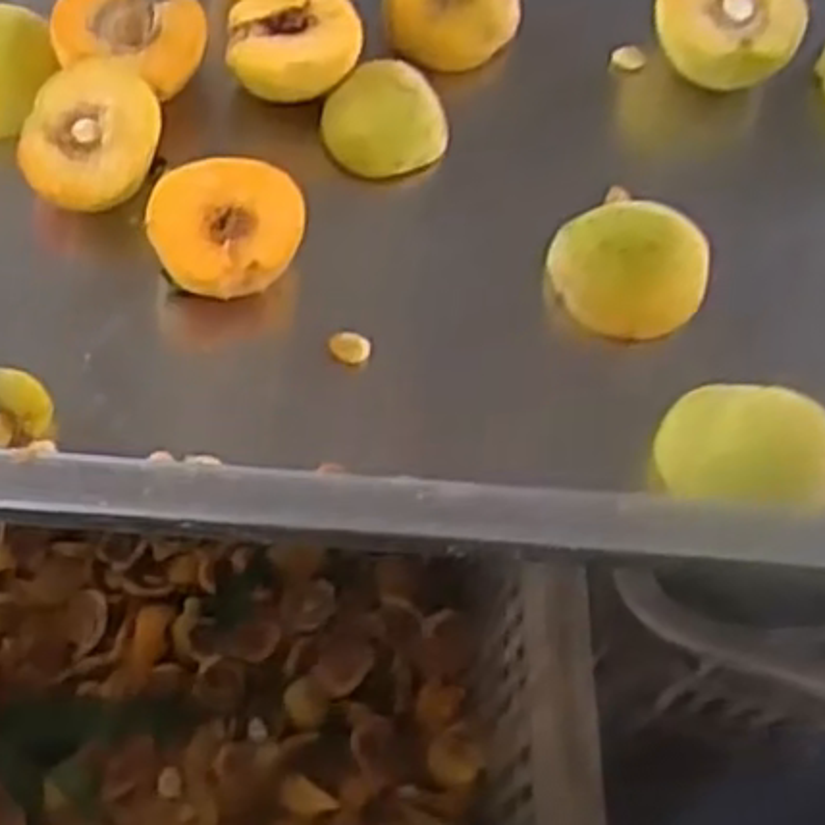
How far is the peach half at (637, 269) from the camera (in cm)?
48.2
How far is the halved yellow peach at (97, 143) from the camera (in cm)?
50.5
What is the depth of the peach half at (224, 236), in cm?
48.4
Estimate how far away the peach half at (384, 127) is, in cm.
52.1
